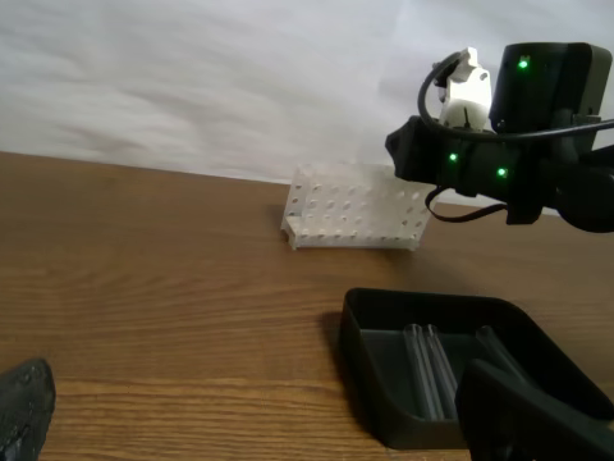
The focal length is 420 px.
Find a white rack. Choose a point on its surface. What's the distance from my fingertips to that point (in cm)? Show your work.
Where the fingertips would meet: at (253, 385), depth ≈ 9.6 cm
White rack: at (349, 210), depth ≈ 49.5 cm
Ahead = object depth - fingertip depth = 49.5 - 9.6 = 39.9 cm
Right of the fingertips ≈ 11.6 cm
Down from the fingertips ≈ -6.1 cm
Total distance = √(ahead² + right² + down²) = √(39.9² + 11.6² + (-6.1)²) = 42.0 cm
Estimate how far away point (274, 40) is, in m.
0.549
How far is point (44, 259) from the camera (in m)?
0.401
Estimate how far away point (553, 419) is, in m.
0.067
